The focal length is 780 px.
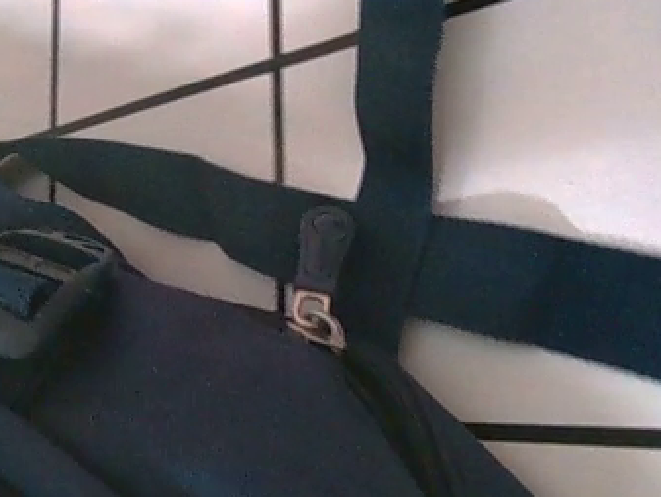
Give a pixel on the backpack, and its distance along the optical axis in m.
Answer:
[193, 464], 0.152 m

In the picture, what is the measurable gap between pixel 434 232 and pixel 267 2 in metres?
0.087

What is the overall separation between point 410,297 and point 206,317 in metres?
0.049

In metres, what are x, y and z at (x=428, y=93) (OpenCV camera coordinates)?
(0.023, -0.037, 0.194)

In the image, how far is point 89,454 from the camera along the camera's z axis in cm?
15.4

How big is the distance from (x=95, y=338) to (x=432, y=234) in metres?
0.083

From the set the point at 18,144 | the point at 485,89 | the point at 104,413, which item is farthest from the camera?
the point at 18,144

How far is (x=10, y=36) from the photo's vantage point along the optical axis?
0.293 meters

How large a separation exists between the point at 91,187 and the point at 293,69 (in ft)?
0.275

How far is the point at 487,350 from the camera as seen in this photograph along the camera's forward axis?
0.180 meters

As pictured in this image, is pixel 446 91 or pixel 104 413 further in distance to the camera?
pixel 446 91

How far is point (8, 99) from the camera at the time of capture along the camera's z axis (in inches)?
11.40

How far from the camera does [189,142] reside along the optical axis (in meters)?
0.236

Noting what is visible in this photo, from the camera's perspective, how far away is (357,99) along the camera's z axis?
0.204m

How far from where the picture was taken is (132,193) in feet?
0.800

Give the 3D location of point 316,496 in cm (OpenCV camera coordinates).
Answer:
(-0.3, 4.8, 14.9)

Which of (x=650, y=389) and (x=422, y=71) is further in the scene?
(x=422, y=71)

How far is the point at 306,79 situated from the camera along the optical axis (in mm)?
215
